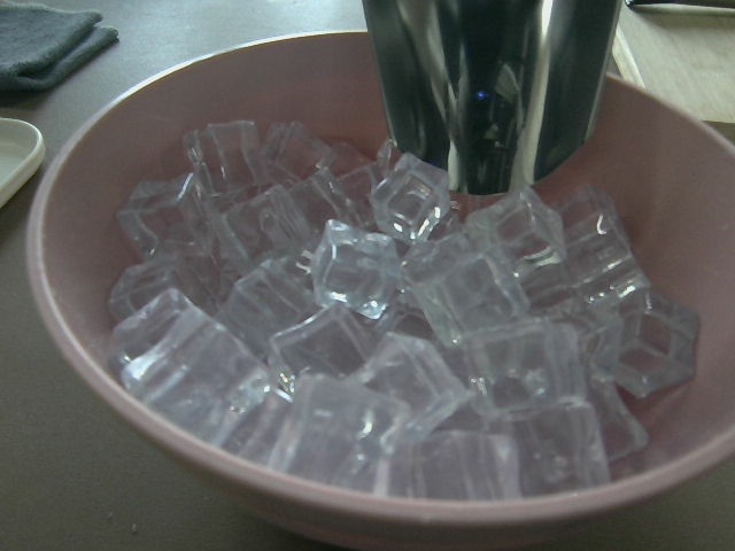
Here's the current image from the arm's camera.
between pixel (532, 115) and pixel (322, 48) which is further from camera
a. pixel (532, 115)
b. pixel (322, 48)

b.

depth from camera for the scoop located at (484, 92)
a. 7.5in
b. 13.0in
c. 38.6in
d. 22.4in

a.

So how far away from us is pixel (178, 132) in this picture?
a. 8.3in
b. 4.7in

a.

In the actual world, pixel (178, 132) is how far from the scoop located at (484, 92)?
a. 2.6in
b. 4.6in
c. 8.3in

b.

